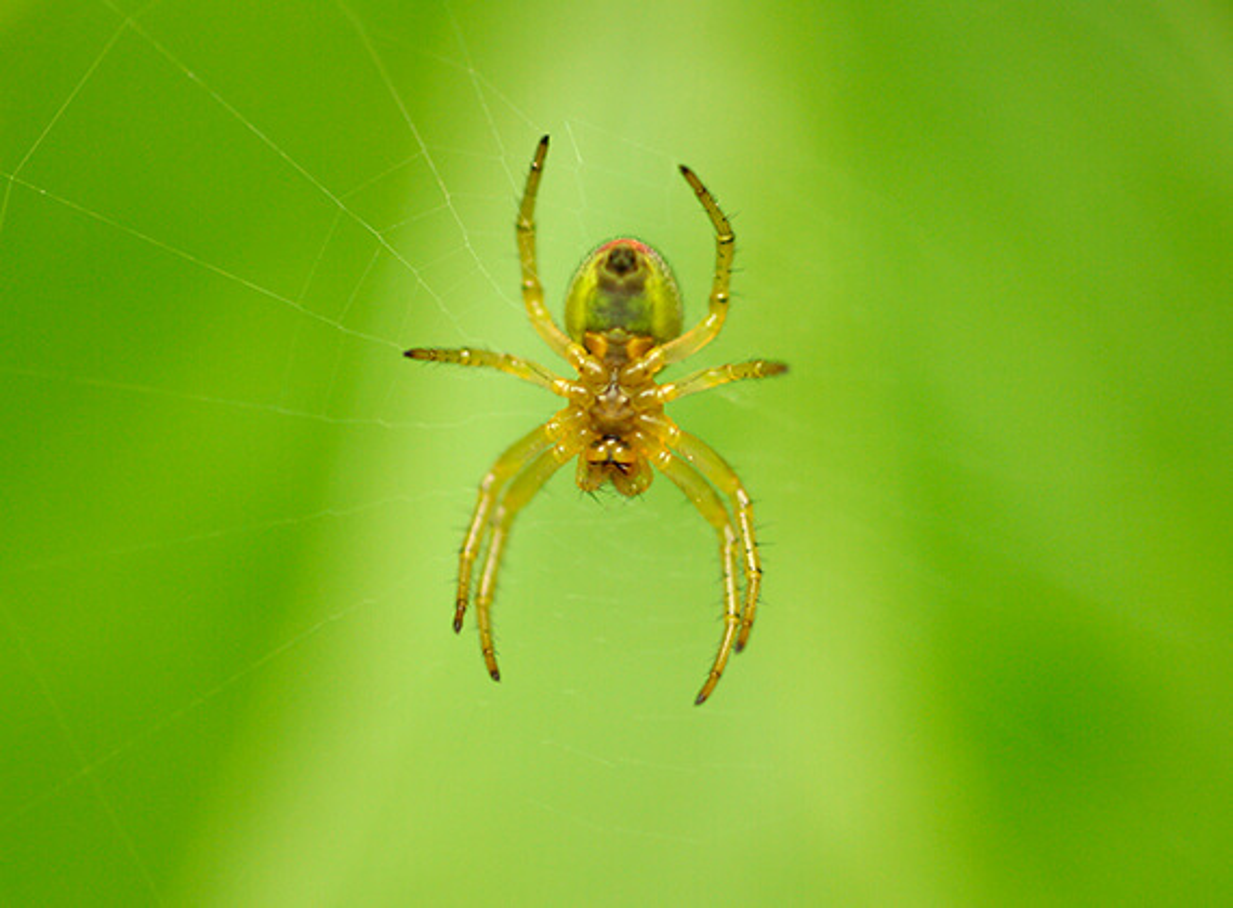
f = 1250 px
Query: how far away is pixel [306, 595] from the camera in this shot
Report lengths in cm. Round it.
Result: 4 centimeters
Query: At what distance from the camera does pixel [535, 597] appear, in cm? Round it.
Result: 5 centimeters
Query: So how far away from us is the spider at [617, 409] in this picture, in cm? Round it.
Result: 4 centimeters
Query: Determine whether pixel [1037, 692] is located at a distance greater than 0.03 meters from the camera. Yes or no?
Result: Yes
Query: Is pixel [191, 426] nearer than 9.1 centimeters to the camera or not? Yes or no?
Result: Yes
